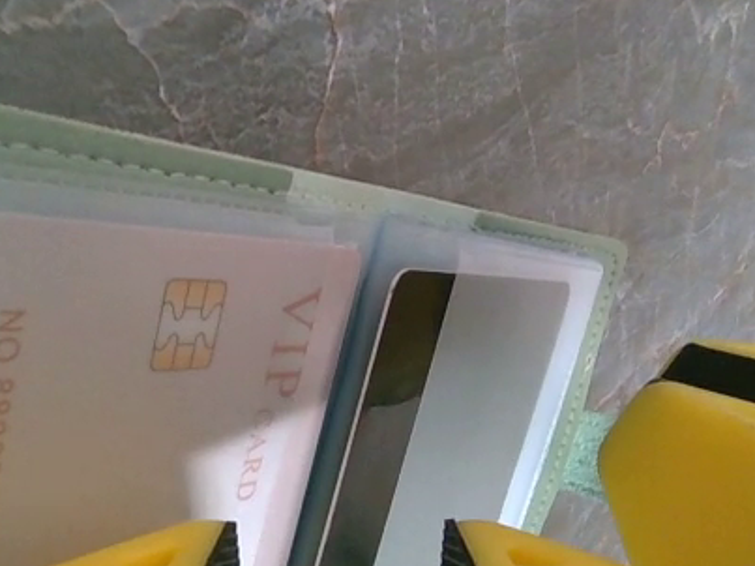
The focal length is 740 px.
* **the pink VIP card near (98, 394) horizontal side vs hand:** left
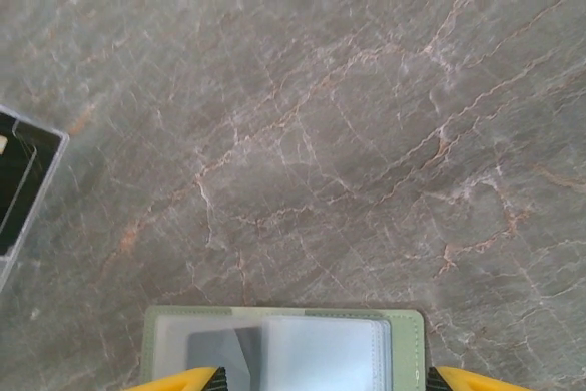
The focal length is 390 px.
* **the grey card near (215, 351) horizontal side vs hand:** left
